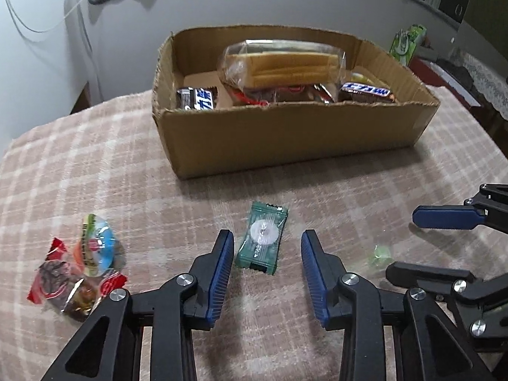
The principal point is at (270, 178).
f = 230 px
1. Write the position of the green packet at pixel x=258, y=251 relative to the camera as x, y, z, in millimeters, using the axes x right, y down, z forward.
[-6, 45, 135]
